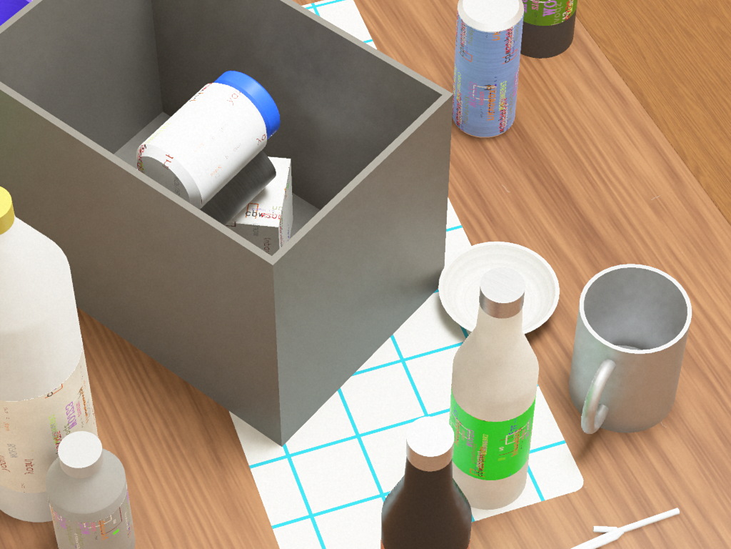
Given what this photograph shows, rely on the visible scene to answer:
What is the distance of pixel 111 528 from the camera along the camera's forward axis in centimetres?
152.6

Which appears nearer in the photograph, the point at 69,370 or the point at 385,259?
the point at 69,370

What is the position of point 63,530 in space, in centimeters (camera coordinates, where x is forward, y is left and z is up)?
(152.8, 21.1, -17.9)

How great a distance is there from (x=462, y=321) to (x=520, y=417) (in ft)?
0.624

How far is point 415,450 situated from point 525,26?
0.604m

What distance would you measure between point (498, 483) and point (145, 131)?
46.4 cm

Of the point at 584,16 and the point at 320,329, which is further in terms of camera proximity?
the point at 584,16

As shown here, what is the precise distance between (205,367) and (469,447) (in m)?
0.219

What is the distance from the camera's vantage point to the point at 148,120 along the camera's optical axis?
6.002 ft

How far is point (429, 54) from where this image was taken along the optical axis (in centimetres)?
188.7

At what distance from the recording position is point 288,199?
171.6 cm

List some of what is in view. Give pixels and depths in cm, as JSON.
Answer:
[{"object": "bowl", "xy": [485, 258], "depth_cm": 173.4}, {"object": "jar", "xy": [210, 138], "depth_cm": 155.2}]

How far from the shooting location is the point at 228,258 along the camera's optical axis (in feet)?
4.915

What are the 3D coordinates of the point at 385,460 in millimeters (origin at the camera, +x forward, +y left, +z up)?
(1629, -15, -138)

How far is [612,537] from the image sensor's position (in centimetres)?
158.4

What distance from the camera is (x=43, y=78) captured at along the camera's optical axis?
167.0cm

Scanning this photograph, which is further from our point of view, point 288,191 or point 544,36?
point 544,36

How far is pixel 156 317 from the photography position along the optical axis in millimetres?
1634
